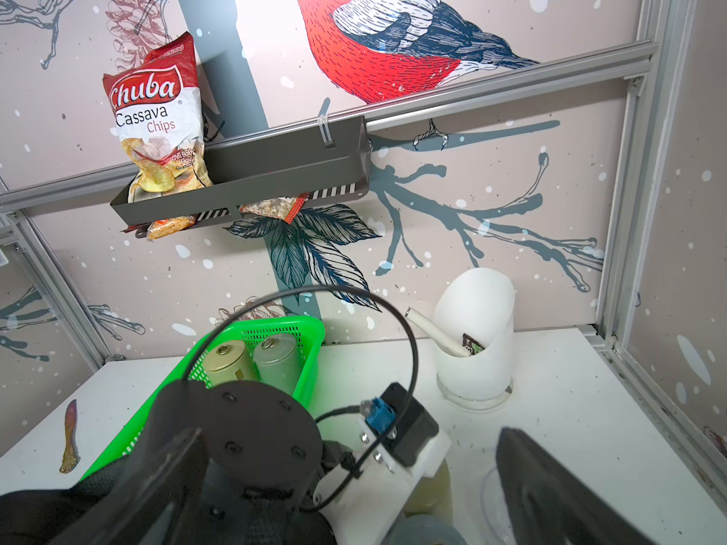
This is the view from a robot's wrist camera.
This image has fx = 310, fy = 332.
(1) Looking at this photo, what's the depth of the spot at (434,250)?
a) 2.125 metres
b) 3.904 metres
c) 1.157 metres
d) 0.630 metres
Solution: d
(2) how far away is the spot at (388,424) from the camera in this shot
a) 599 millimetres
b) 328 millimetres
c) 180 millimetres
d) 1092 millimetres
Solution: c
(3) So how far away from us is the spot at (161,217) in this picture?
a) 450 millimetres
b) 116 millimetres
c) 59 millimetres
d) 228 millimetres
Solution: a
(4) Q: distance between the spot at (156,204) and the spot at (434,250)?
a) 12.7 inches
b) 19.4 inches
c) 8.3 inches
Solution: b
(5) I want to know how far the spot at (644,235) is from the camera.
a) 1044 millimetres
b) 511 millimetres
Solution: b
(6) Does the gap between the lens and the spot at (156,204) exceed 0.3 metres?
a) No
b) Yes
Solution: b
